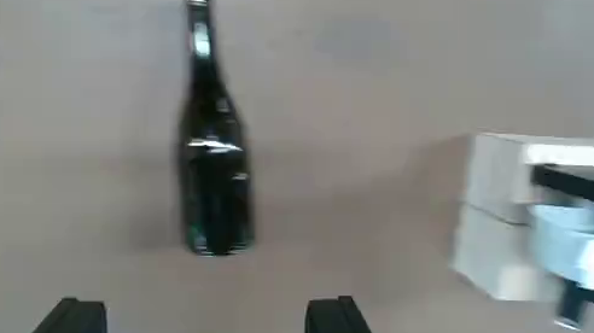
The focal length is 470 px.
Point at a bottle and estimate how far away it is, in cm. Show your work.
Pixel: (215, 174)
Edge pixels: (180, 125), (240, 121)
Apparent size = √((240 − 180)² + (125 − 121)²) = 60 px
True size ≈ 6.8 cm
Distance from the camera = focal length × true size / apparent size = 470 × 6.8 / 60 = 53.3 cm
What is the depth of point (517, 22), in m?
0.614
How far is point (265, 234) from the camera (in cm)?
62.1
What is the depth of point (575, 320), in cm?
50.9
